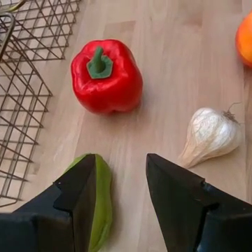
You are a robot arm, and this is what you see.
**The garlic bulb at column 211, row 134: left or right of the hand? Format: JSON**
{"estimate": "right"}

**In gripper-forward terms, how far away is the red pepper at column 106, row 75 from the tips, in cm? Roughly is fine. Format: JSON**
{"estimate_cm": 14}

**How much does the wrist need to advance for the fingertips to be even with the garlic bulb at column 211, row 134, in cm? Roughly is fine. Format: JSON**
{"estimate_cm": 9}

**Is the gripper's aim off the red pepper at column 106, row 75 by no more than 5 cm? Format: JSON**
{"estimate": true}

